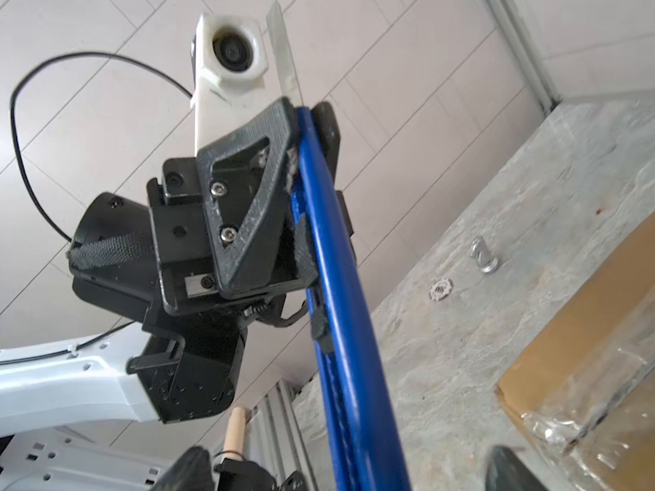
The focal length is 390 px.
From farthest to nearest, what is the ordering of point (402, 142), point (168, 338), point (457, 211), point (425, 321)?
1. point (457, 211)
2. point (402, 142)
3. point (425, 321)
4. point (168, 338)

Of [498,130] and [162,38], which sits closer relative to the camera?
[162,38]

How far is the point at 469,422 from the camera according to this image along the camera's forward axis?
1.403 ft

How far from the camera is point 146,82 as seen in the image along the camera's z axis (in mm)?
594

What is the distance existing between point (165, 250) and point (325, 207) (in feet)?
0.34

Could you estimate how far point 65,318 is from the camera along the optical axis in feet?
2.11

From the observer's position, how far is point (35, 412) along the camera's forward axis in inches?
11.87

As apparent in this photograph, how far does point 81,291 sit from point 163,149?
0.40 meters

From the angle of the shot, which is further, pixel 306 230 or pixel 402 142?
pixel 402 142

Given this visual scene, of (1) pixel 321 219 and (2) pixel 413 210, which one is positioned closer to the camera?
(1) pixel 321 219

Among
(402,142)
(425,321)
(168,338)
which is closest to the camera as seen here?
(168,338)

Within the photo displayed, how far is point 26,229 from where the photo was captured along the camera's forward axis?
1.961 feet

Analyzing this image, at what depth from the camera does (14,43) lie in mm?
546

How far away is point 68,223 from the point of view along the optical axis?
2.008 ft

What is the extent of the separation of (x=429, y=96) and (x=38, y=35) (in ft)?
1.98

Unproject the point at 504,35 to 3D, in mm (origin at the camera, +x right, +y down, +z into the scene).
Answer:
(326, -358, 702)

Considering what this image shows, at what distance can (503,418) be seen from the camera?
1.321 ft

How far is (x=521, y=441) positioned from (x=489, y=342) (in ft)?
0.40

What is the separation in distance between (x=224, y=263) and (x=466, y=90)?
0.69 m

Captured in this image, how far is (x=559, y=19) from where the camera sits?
0.62 m

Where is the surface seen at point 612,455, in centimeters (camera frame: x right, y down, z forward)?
(14.2, 9.8, 18.6)

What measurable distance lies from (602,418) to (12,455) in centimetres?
45.8

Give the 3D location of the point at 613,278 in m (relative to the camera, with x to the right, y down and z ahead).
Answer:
(0.187, 0.021, 0.245)
